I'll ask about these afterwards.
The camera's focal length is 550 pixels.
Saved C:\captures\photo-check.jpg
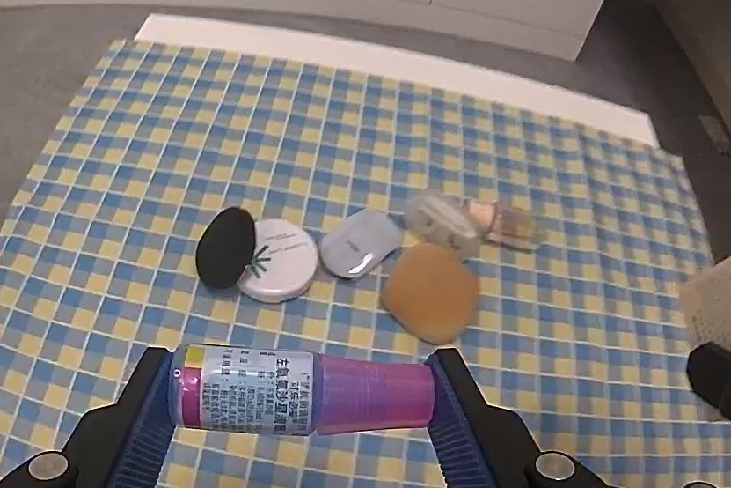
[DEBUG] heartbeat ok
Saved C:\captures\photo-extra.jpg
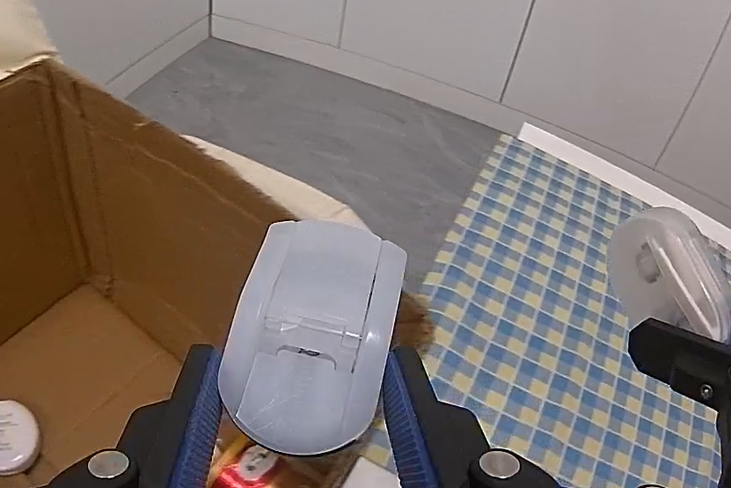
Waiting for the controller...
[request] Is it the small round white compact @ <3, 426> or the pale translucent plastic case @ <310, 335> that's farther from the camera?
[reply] the small round white compact
